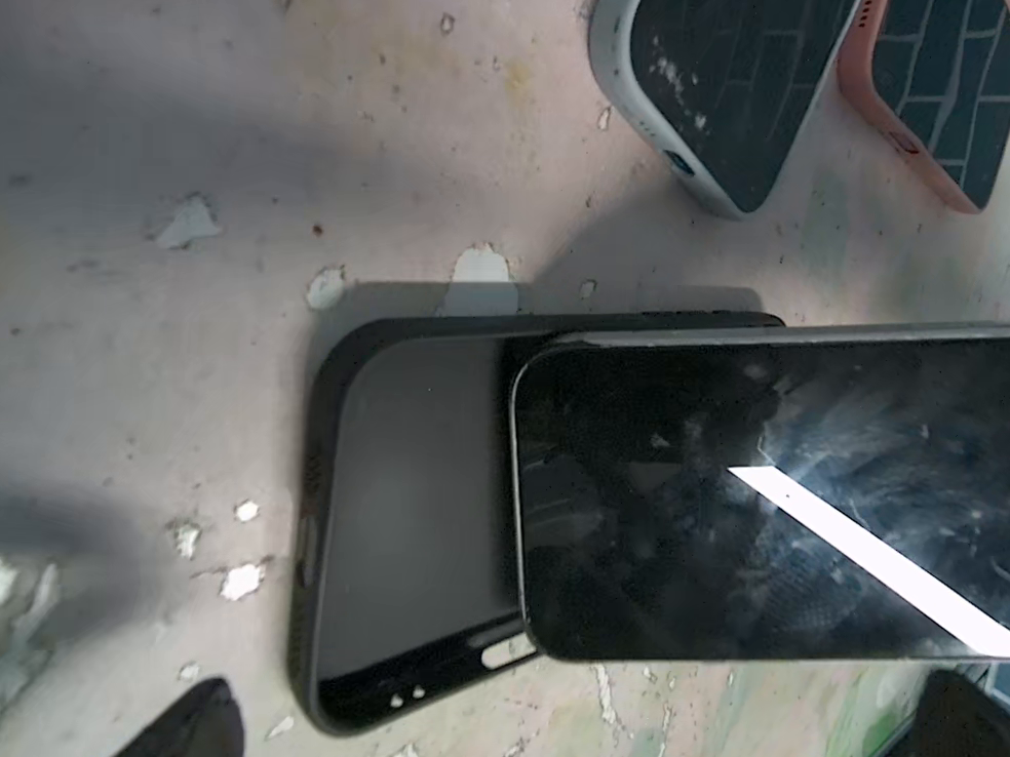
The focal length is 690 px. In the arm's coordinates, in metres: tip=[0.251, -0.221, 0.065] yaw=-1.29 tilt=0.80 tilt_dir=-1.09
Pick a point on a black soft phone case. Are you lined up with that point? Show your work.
Black soft phone case: at (404, 588)
Going straight down, the gripper lands at: (363, 528)
Offset right in the picture ≈ 0.007 m
Offset up in the picture ≈ -0.017 m
Picture right, in the arm's axes = (cos(yaw), sin(yaw)) = (cos(-1.29), sin(-1.29)) = (0.277, -0.961)
Picture up, in the arm's axes = (-sin(yaw), cos(yaw)) = (0.961, 0.277)
Move = offset right · picture right + offset up · picture up = 0.007 · (0.277, -0.961) + (-0.017) · (0.961, 0.277) = (-0.014, -0.011) m
Target = tip + move = (0.251, -0.221) + (-0.014, -0.011) = (0.237, -0.232) m
Length of the move = √((-0.014)² + (-0.011)²) = 0.018 m
Lined up (within 0.02 m)? 0.018 < 0.02, so yes
